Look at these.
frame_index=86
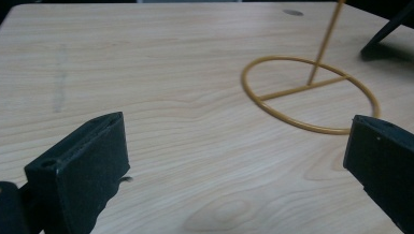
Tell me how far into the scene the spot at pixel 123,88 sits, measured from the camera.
Around 25.1 centimeters.
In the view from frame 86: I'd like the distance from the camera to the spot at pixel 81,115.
Around 21.4 centimeters.
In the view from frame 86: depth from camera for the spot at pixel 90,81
Around 25.6 centimeters.
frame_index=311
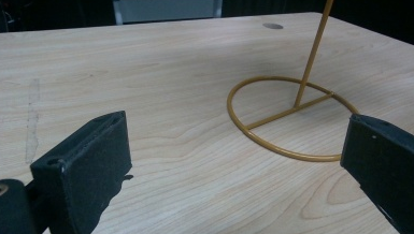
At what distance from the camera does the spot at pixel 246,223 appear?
Around 16.5 centimeters.
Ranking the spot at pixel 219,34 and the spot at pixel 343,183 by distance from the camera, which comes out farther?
The spot at pixel 219,34.
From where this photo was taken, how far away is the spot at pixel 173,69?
Around 34.5 centimeters.
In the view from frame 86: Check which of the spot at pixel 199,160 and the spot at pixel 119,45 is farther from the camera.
The spot at pixel 119,45.
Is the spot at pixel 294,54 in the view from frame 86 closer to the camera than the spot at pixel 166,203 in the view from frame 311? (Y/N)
N.
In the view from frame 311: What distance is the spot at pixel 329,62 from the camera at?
Around 39.9 centimeters.
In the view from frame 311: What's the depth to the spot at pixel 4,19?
Around 110.8 centimeters.
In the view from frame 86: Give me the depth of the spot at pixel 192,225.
Around 14.4 centimeters.
